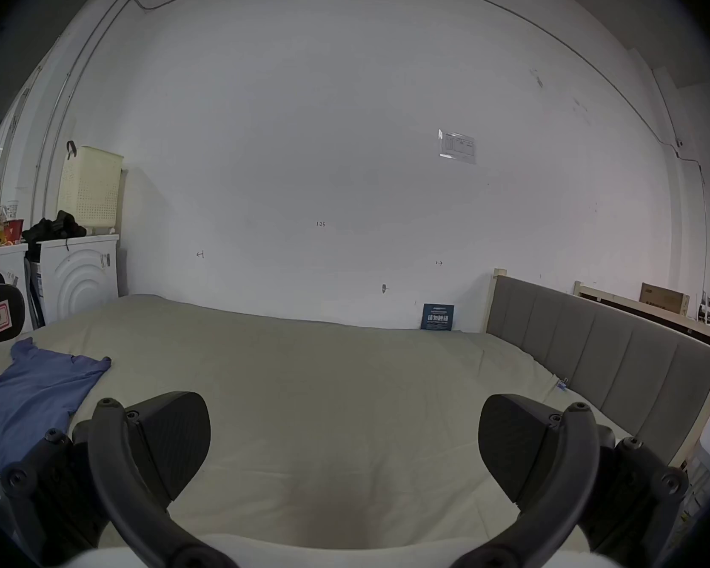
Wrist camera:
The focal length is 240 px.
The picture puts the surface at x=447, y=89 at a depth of 1015 mm.
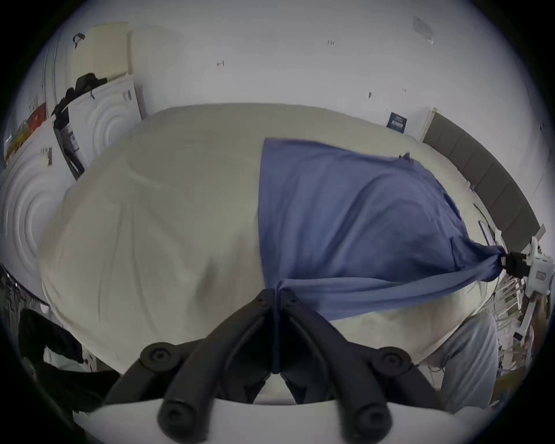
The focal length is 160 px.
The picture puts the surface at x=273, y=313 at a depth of 89 mm.
